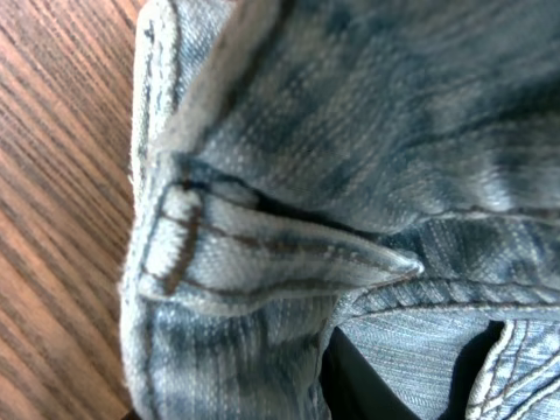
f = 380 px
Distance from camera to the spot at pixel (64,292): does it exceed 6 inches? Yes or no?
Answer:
no
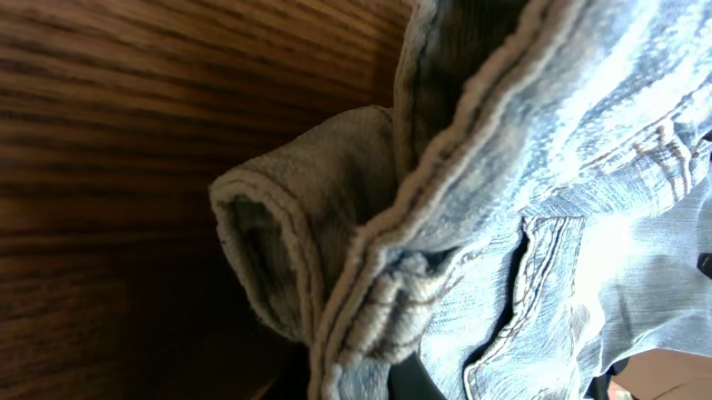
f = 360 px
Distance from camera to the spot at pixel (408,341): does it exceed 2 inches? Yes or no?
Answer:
yes
